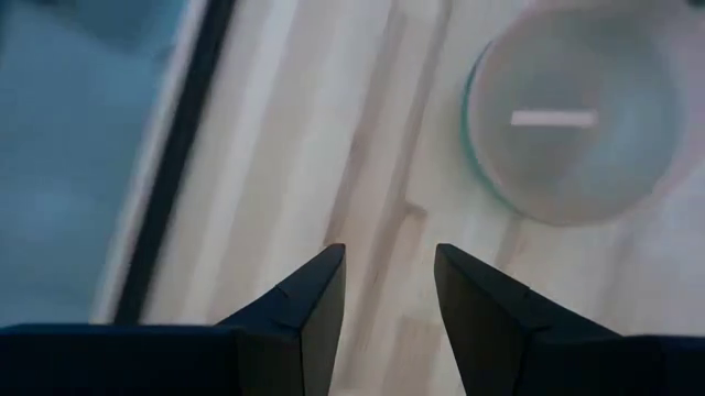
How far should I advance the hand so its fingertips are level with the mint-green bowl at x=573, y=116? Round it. 24 cm
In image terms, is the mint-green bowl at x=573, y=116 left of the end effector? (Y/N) N
